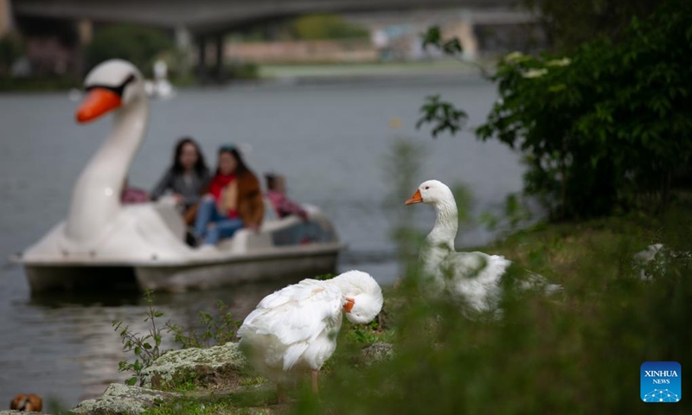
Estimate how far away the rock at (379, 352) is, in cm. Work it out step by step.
Edges: (360, 357), (393, 346)
Actual size ≈ 16.5 cm
Size in pixels = sqrt((393 - 360)^2 + (357 - 346)^2) = 35 px
Focal length ≈ 2260 px
Depth = focal length * actual size / size in pixels = 2260 * 16.5 / 35 = 1065.4 cm
